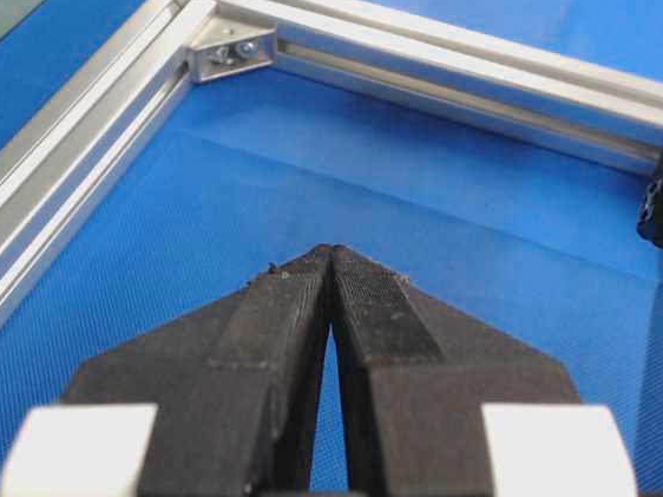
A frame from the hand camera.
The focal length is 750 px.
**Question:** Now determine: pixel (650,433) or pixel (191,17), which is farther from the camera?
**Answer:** Pixel (191,17)

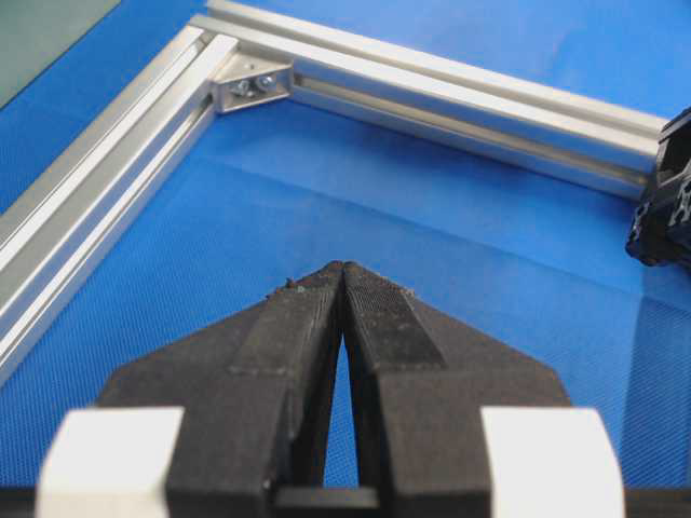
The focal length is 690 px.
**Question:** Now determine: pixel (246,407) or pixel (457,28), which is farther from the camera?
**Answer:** Pixel (457,28)

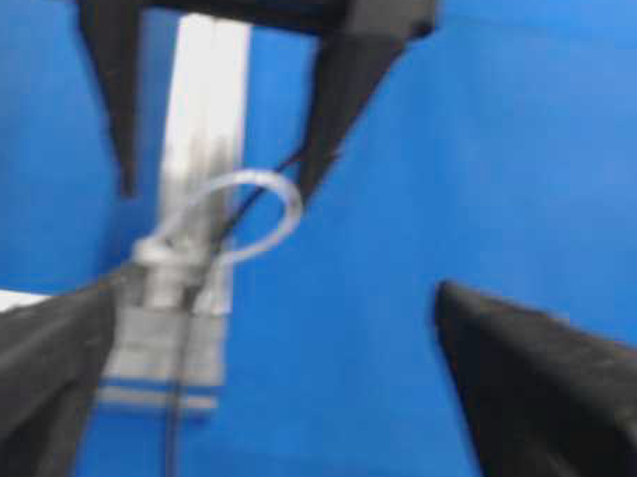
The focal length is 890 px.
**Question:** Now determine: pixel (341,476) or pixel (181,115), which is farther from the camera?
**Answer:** Pixel (181,115)

